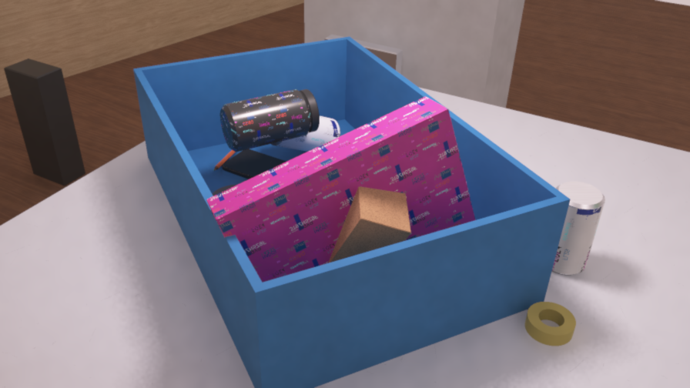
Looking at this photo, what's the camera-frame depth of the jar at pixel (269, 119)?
1.004m.
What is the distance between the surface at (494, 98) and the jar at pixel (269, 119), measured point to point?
1.631m.
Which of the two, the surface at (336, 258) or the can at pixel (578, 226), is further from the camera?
The can at pixel (578, 226).
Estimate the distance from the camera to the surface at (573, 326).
0.822m.
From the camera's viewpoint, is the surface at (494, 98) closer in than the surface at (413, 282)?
Nope.
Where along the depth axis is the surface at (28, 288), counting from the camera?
0.883m.
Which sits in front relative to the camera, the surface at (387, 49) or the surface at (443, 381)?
The surface at (443, 381).
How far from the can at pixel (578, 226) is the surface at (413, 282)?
0.282m.
